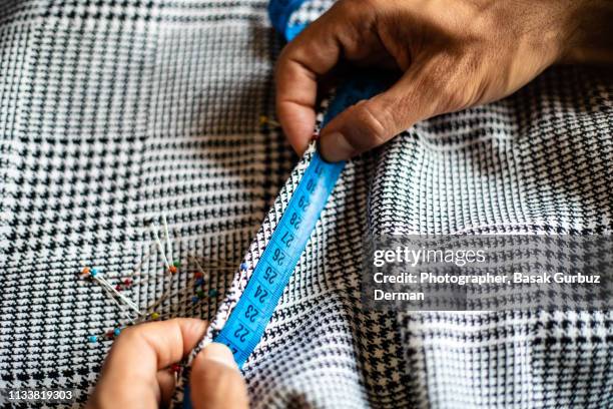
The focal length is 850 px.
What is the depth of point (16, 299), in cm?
44.7
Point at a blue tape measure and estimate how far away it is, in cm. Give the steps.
Pixel: (288, 236)
Opposite edges: (234, 358), (367, 75)
Size in the image = √((367 - 234)² + (358 - 75)²) = 313 px
Real size ≈ 15.8 cm
Depth = focal length · real size / size in the image = 850 · 15.8 / 313 = 42.9 cm
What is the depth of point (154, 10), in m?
0.517
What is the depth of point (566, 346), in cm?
39.4
